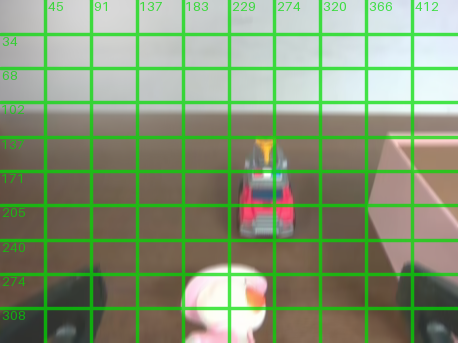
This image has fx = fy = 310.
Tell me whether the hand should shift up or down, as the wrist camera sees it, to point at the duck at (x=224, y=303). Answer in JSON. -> {"value": "down"}
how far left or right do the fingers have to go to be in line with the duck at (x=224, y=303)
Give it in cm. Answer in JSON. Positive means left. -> {"left_cm": 2.1}
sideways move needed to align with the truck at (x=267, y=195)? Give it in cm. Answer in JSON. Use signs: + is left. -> {"left_cm": -1.4}
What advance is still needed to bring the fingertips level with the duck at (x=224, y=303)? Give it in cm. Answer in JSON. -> {"value_cm": 9.2}
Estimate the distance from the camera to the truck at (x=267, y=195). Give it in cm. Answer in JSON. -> {"value_cm": 32.1}
